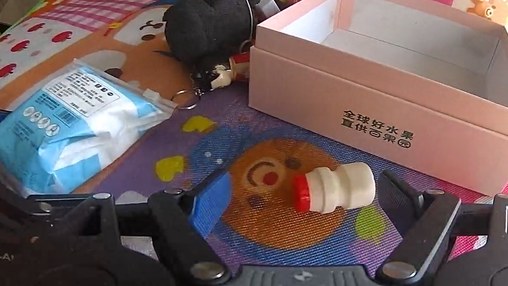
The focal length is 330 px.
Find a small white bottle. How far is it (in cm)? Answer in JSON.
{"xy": [324, 189], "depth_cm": 16.8}
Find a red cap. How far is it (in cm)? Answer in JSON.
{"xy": [302, 195], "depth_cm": 16.9}
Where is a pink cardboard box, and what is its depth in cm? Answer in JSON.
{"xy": [408, 80], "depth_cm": 18.4}
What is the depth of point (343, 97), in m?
0.208
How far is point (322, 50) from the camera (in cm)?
20.1
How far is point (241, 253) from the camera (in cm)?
15.3
